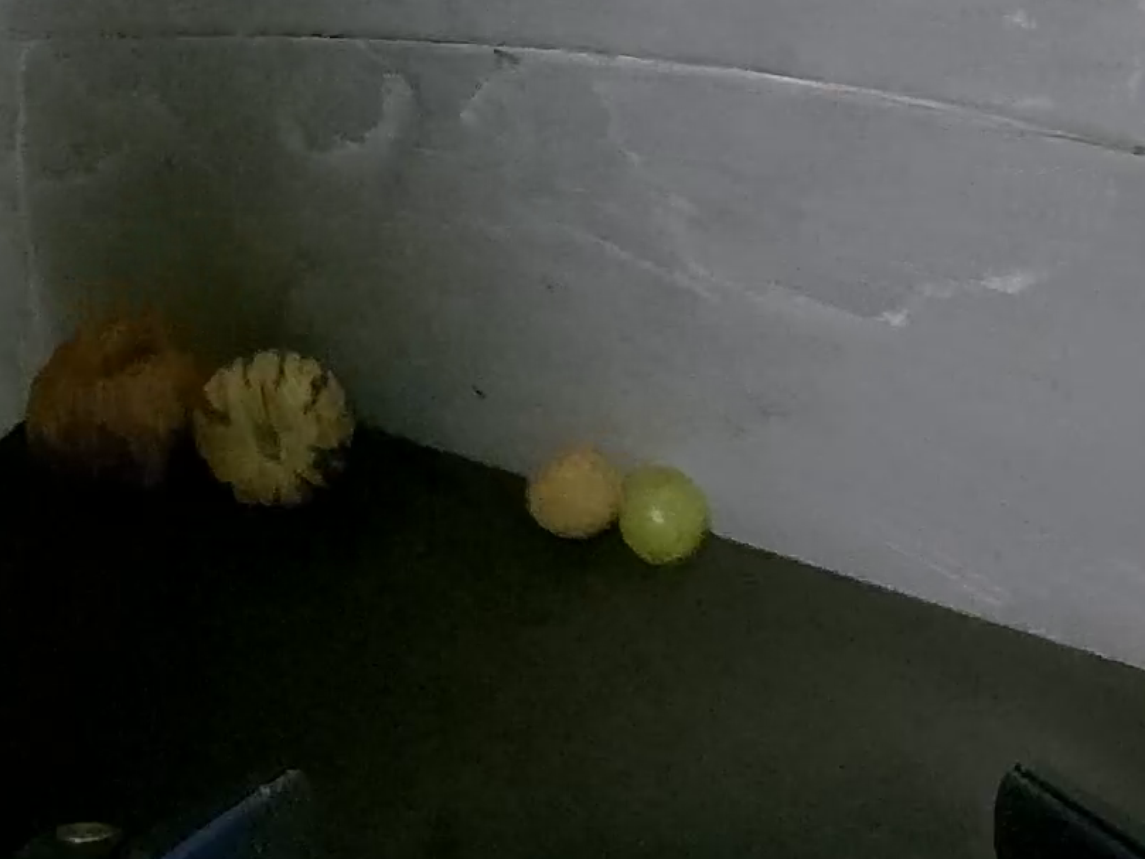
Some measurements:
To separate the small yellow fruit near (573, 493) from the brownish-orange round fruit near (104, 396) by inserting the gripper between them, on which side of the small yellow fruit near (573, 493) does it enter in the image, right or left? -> left
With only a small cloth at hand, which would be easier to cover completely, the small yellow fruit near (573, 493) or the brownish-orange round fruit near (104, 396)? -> the small yellow fruit
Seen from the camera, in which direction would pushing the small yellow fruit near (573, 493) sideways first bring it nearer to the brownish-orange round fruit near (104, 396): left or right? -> left
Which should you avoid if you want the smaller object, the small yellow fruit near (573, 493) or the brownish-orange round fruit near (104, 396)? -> the brownish-orange round fruit
